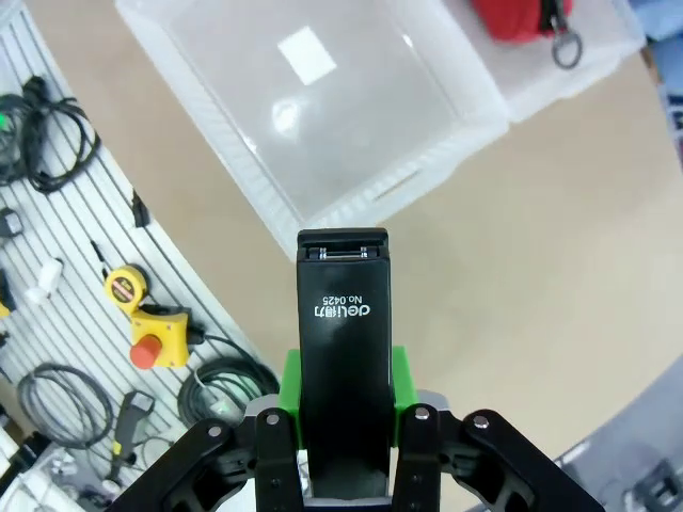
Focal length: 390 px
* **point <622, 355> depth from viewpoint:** 45 centimeters
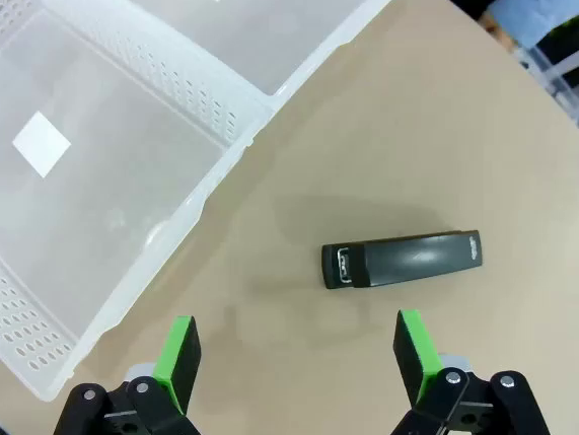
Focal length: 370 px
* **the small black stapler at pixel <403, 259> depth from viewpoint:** 22 centimeters
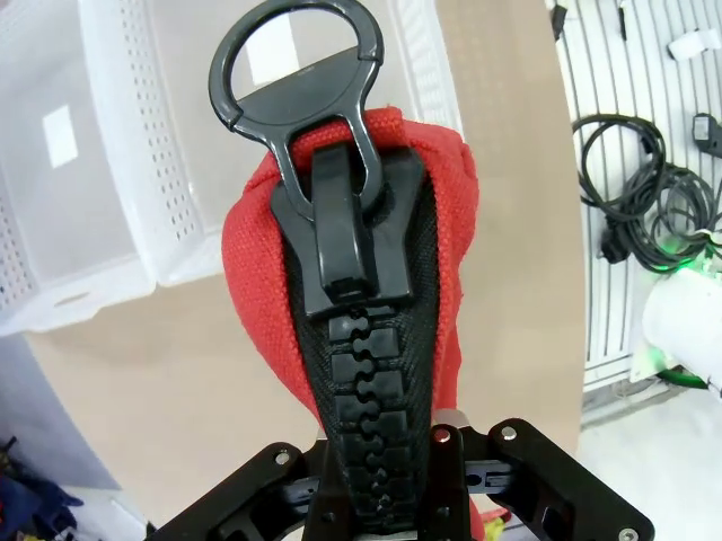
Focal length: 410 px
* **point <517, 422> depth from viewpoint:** 11 centimeters
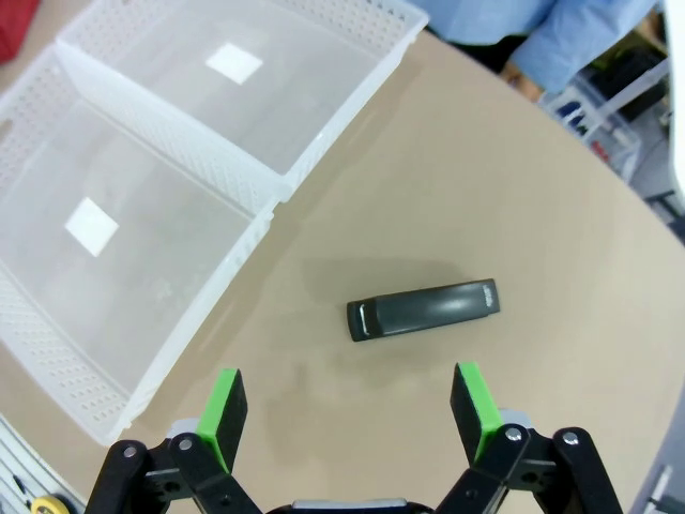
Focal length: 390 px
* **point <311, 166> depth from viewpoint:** 31 centimeters
